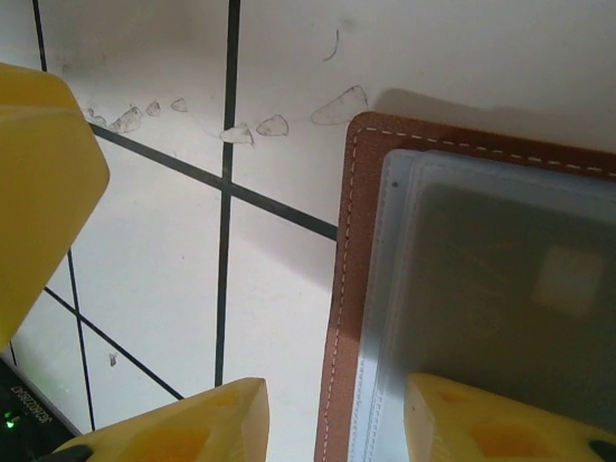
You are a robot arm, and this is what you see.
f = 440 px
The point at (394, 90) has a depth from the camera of 8.9 cm.
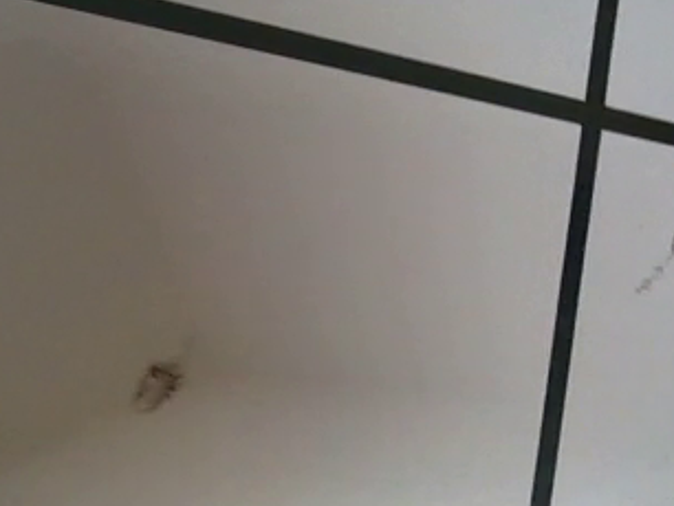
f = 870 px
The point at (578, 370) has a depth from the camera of 13.9 cm.
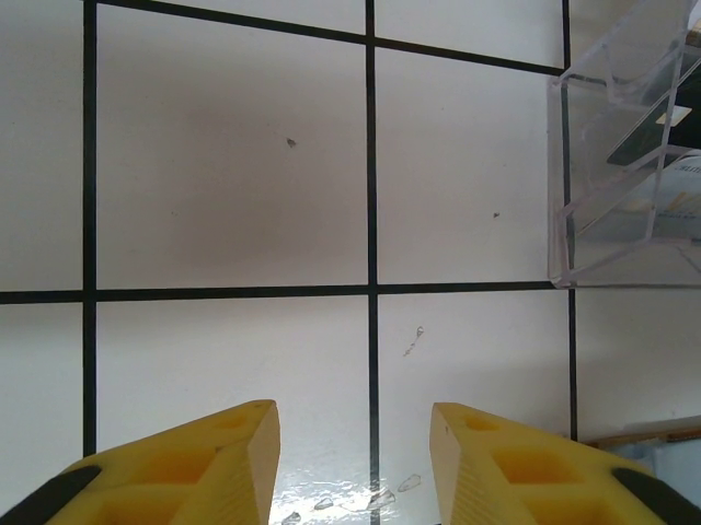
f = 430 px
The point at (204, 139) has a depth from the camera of 15.4 cm.
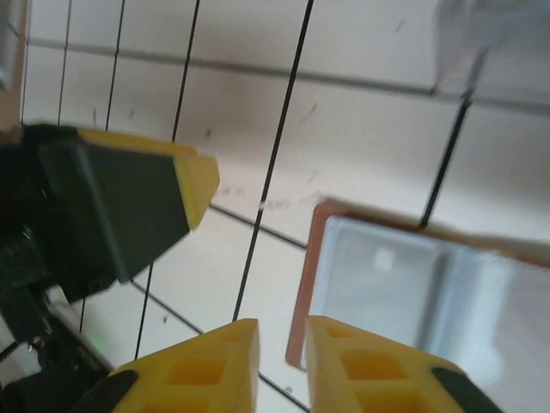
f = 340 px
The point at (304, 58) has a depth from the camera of 20.6 cm.
